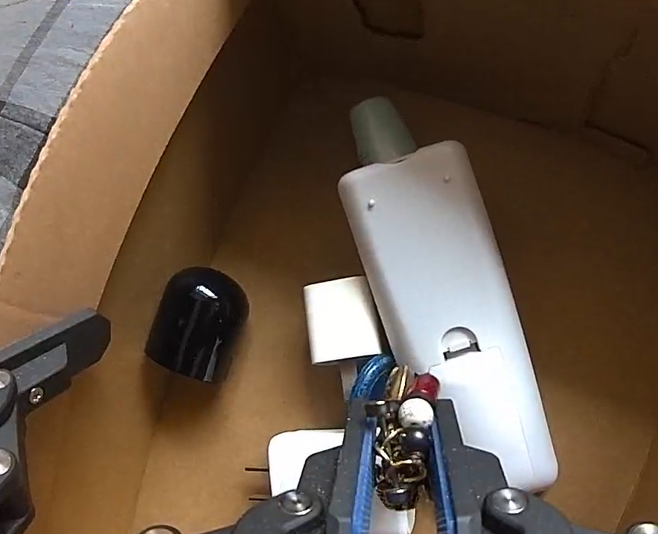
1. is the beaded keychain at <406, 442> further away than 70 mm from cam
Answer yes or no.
Yes
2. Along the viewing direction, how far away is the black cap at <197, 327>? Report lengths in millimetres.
170
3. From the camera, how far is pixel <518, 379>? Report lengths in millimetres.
138
